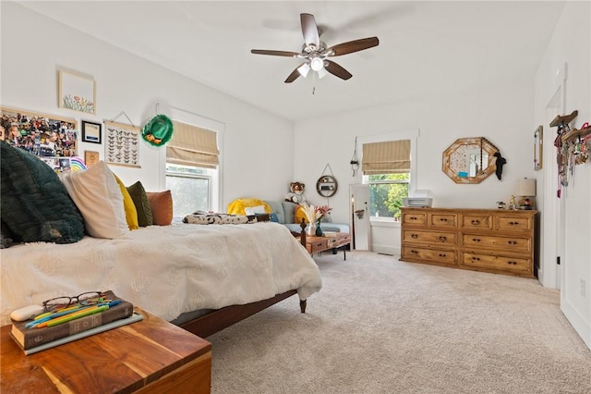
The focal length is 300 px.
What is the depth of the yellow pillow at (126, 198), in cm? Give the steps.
Edge pixels: (116, 175), (131, 230)
Real span ~ 40.6 cm
Span in the image = sqrt((131 - 116)**2 + (230 - 175)**2) = 57 px
Distance = focal length * real span / span in the image = 300 * 40.6 / 57 = 213.7 cm
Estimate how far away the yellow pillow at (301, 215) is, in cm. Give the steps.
Edge pixels: (298, 205), (298, 224)
Real span ~ 37.0 cm
Span in the image = 224 - 205 = 19 px
Distance = focal length * real span / span in the image = 300 * 37.0 / 19 = 584.2 cm
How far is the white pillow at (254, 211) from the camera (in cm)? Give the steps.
Edge pixels: (244, 211), (265, 209)
Real span ~ 33.5 cm
Span in the image = sqrt((265 - 244)**2 + (211 - 209)**2) = 21 px
Distance = focal length * real span / span in the image = 300 * 33.5 / 21 = 478.6 cm
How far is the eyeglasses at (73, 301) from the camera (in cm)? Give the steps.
Edge pixels: (41, 306), (103, 292)
Real span ~ 22.7 cm
Span in the image = sqrt((103 - 41)**2 + (306 - 292)**2) = 64 px
Distance = focal length * real span / span in the image = 300 * 22.7 / 64 = 106.4 cm
